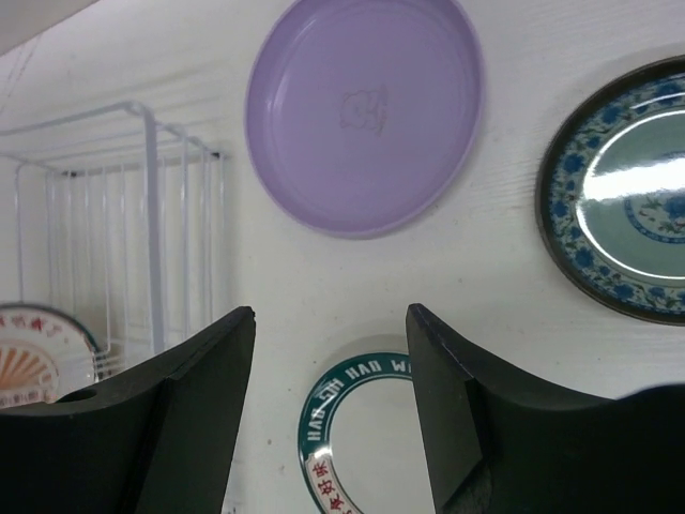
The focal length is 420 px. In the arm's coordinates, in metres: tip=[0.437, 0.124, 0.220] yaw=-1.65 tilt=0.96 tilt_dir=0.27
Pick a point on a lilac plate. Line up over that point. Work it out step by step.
Lilac plate: pixel (365, 96)
Where the gripper would land: (450, 285)
Error right in the picture: about -0.063 m
Error up in the picture: about 0.150 m
Picture right, in the arm's axes = (cos(yaw), sin(yaw)) = (cos(-1.65), sin(-1.65)) = (-0.079, -0.997)
Picture up, in the arm's axes = (-sin(yaw), cos(yaw)) = (0.997, -0.079)
Move = error right * picture right + error up * picture up = -0.063 * (-0.079, -0.997) + 0.150 * (0.997, -0.079) = (0.155, 0.051) m
Target = tip + move = (0.437, 0.124) + (0.155, 0.051) = (0.592, 0.175) m
Length of the move = sqrt(0.155^2 + 0.051^2) = 0.163 m
Lined up to begin with (within 0.02 m)? 0.163 >= 0.02, so no
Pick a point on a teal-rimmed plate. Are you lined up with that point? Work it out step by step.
Teal-rimmed plate: pixel (610, 206)
Where the gripper would land: (450, 285)
Error right in the picture: about 0.103 m
Error up in the picture: about 0.051 m
Picture right, in the arm's axes = (cos(yaw), sin(yaw)) = (cos(-1.65), sin(-1.65)) = (-0.079, -0.997)
Picture up, in the arm's axes = (-sin(yaw), cos(yaw)) = (0.997, -0.079)
Move = error right * picture right + error up * picture up = 0.103 * (-0.079, -0.997) + 0.051 * (0.997, -0.079) = (0.043, -0.107) m
Target = tip + move = (0.437, 0.124) + (0.043, -0.107) = (0.480, 0.017) m
Length of the move = sqrt(0.043^2 + (-0.107)^2) = 0.115 m
Lined up (within 0.02 m)? 0.115 >= 0.02, so no
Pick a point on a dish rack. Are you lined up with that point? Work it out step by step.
Dish rack: pixel (112, 225)
Where the gripper would land: (450, 285)
Error right in the picture: about -0.380 m
Error up in the picture: about 0.064 m
Picture right, in the arm's axes = (cos(yaw), sin(yaw)) = (cos(-1.65), sin(-1.65)) = (-0.079, -0.997)
Picture up, in the arm's axes = (-sin(yaw), cos(yaw)) = (0.997, -0.079)
Move = error right * picture right + error up * picture up = -0.380 * (-0.079, -0.997) + 0.064 * (0.997, -0.079) = (0.094, 0.374) m
Target = tip + move = (0.437, 0.124) + (0.094, 0.374) = (0.531, 0.498) m
Length of the move = sqrt(0.094^2 + 0.374^2) = 0.386 m
Lined up (within 0.02 m)? 0.386 >= 0.02, so no
